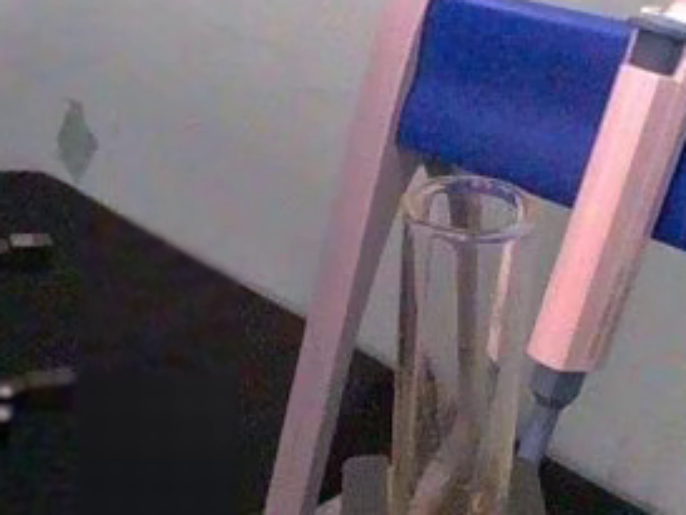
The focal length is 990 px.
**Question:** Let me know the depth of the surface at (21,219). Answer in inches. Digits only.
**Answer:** 32.8

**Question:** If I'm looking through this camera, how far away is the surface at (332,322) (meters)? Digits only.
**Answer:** 0.429

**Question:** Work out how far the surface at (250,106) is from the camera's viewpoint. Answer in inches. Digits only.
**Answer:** 26.9

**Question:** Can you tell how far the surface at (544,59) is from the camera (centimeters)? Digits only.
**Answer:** 35.8

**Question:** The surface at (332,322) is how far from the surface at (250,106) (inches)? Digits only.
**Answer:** 11.6

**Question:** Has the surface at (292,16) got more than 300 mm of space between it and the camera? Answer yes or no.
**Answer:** yes

